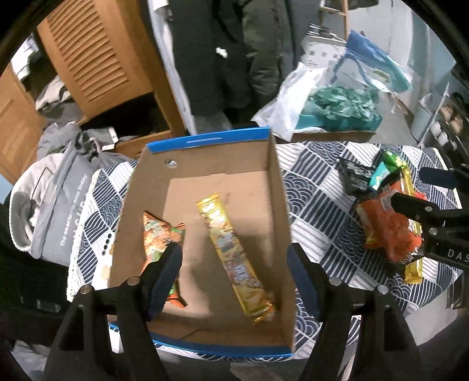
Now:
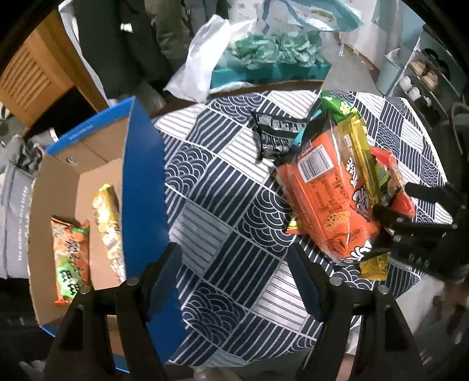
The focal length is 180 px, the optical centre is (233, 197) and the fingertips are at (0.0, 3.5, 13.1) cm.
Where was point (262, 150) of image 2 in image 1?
[348, 188]
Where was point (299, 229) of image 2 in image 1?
[373, 244]
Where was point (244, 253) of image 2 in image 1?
[337, 260]
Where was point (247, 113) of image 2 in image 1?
[334, 157]
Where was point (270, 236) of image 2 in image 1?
[352, 249]
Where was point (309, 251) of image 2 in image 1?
[374, 262]
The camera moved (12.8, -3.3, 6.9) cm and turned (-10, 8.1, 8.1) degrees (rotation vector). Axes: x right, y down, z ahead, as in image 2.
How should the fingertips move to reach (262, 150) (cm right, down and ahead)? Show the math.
Match in image 1: (348, 188)
Lens distortion: too large to triangulate
Depth by eye: about 22.2 cm
Right of the camera: about 3.7 cm
Down from the camera: about -6.0 cm
From the fingertips = (right, down, depth) - fingertips = (3.7, -6.0, 22.2) - (0.0, 3.5, 13.1) = (3.7, -9.5, 9.1) cm
Between the fingers? no
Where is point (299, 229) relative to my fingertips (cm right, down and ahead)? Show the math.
Match in image 1: (373, 244)
Lens distortion: too large to triangulate
Depth by eye: about 19.9 cm
Right of the camera: about 7.7 cm
Down from the camera: about 3.8 cm
From the fingertips = (right, down, depth) - fingertips = (7.7, 3.8, 19.9) - (0.0, 3.5, 13.1) = (7.7, 0.3, 6.8) cm
Between the fingers? no
